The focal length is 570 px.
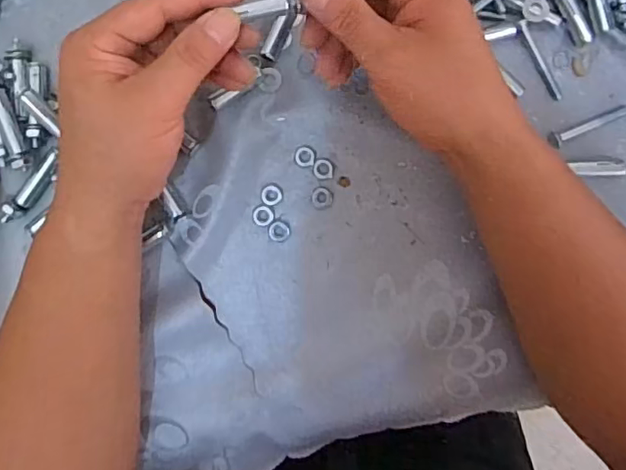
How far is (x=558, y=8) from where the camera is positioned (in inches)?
13.86

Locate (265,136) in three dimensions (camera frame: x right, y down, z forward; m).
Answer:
(-0.031, -0.065, 0.363)

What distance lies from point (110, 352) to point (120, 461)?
69mm

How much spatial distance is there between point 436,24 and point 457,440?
0.412 m

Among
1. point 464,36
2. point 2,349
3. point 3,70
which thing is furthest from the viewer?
point 3,70

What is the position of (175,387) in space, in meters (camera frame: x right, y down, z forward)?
(-0.087, 0.092, 0.376)

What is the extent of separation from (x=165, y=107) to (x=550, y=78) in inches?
9.83

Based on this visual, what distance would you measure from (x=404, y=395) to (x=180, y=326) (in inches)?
5.81

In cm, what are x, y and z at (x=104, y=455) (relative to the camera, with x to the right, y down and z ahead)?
(-11.4, 11.6, 33.2)

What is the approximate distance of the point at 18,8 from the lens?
359 millimetres

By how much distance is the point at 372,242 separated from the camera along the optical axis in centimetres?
37.4

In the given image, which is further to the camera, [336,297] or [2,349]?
[336,297]

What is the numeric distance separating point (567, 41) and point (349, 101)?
0.494ft

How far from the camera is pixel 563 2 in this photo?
1.144ft

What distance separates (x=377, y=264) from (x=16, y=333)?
0.210 m

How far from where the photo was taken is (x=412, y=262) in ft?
1.229

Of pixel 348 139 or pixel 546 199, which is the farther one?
pixel 348 139

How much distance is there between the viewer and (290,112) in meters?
0.363

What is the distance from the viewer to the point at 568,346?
0.325 metres

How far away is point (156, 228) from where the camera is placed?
365 millimetres

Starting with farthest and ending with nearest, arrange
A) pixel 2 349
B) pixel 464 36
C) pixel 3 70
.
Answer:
pixel 3 70
pixel 2 349
pixel 464 36

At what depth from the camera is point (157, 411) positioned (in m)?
0.377
